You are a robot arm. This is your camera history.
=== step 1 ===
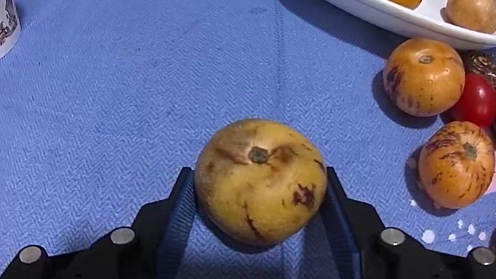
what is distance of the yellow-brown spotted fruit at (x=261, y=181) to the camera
Maybe 92 mm.

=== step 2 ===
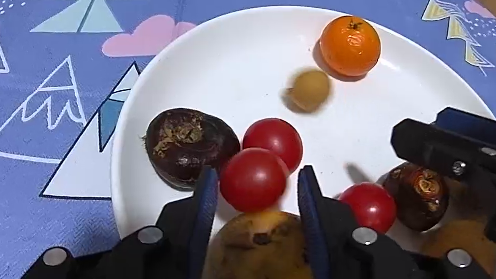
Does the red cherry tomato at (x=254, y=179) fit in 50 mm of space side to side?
Yep.

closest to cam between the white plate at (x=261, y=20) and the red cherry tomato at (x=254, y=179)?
It looks like the red cherry tomato is nearer.

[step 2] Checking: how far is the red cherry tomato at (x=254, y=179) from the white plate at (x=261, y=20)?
133 mm

